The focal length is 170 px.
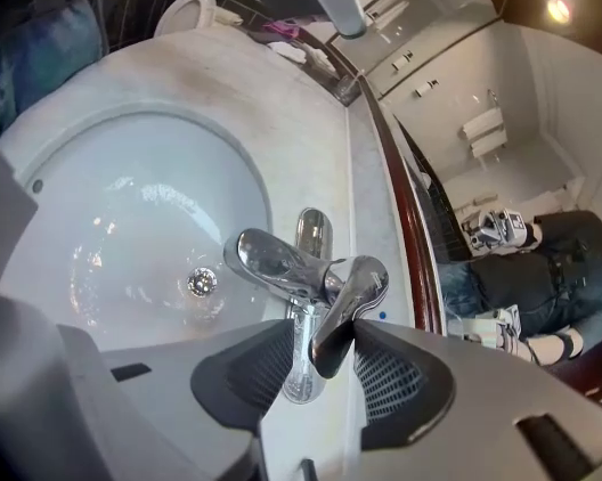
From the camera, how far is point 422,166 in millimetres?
1272

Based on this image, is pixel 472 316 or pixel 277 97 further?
pixel 472 316

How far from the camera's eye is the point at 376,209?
0.292 metres

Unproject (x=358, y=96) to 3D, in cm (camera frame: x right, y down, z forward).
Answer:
(23.1, -61.5, 56.9)

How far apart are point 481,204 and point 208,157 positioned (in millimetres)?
1875

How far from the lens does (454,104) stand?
0.726 meters

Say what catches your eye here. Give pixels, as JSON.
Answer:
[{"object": "sink", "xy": [125, 187]}, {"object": "faucet lever", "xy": [355, 291]}]

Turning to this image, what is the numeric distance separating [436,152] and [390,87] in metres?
0.706

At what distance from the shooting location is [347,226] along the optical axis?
12.57 inches

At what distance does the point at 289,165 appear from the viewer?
286 mm

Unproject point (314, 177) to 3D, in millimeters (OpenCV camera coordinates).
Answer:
(23, -120, 313)

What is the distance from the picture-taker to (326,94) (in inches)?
21.56

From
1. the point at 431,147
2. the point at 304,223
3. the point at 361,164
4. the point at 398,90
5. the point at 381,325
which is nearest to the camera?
the point at 381,325

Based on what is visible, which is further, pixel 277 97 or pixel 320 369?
pixel 277 97

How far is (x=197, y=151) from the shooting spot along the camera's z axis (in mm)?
247

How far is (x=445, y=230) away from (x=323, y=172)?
64.18 inches

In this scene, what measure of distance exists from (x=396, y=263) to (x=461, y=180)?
5.954ft

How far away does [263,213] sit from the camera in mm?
250
